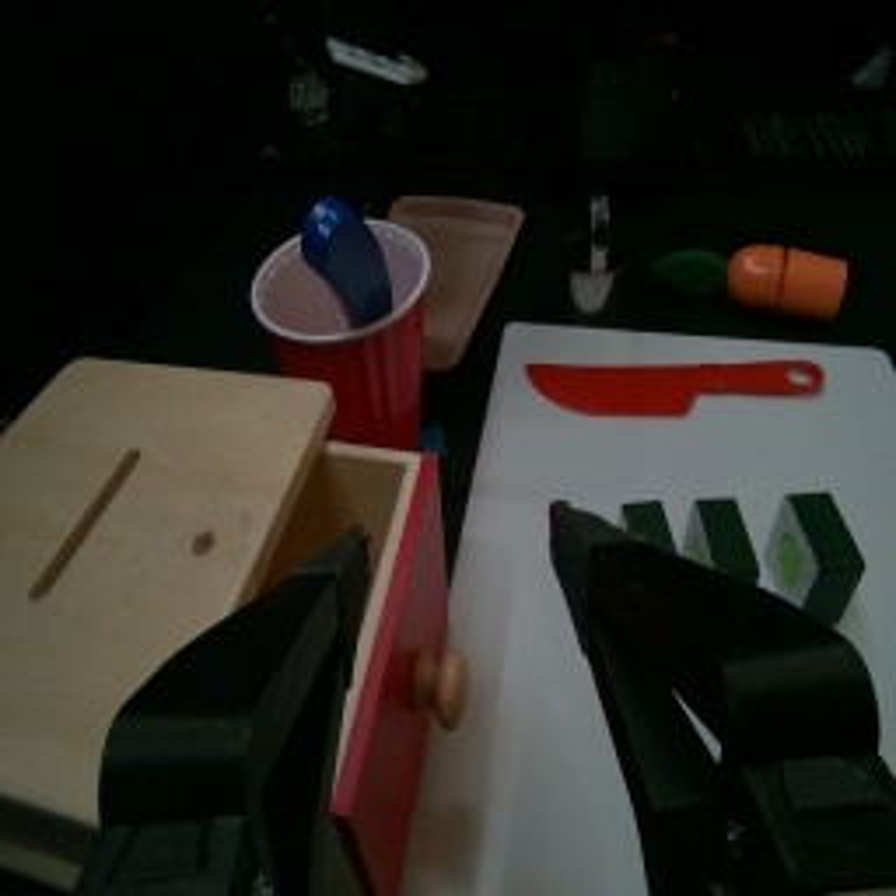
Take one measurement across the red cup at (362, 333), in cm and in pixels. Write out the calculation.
Physical span: about 8.0 cm
Edge pixels: (264, 328), (421, 337)
Span in the image = sqrt((421 - 264)^2 + (337 - 328)^2) = 157 px
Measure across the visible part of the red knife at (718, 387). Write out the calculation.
Physical span: about 17.8 cm
Edge pixels: (541, 391), (821, 386)
Span in the image = sqrt((821 - 541)^2 + (391 - 386)^2) = 280 px
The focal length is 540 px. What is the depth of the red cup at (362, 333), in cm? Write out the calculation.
Depth = focal length * physical span / span in the image = 540 * 8.0 / 157 = 27.5 cm
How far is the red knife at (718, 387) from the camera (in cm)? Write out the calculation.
Depth = focal length * physical span / span in the image = 540 * 17.8 / 280 = 34.3 cm
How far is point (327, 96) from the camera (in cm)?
76.4
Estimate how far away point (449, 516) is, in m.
0.321
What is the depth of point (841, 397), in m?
0.341
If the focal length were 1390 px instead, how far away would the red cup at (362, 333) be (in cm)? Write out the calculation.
Depth = focal length * physical span / span in the image = 1390 * 8.0 / 157 = 70.8 cm
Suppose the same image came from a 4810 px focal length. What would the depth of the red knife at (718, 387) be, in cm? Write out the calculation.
Depth = focal length * physical span / span in the image = 4810 * 17.8 / 280 = 305.8 cm
